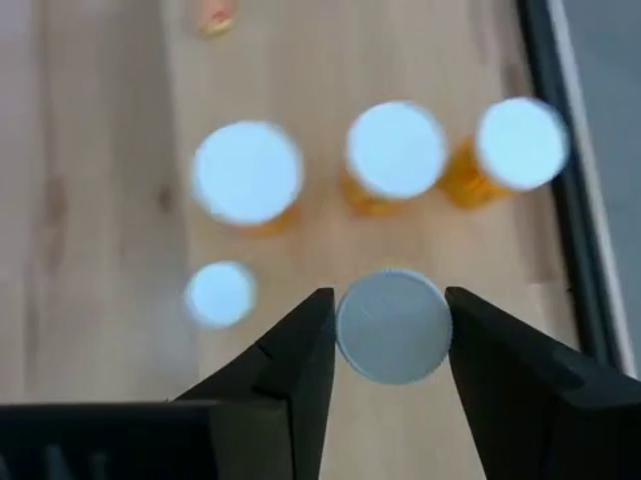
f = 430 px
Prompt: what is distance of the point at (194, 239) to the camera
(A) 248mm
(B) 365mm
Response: A

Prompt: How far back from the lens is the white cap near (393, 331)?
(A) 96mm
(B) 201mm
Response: A

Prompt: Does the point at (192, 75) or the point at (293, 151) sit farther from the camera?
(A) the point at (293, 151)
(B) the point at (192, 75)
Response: B

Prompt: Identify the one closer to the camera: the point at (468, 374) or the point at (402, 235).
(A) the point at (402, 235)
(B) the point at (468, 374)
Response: B

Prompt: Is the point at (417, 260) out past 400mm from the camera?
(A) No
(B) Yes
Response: A

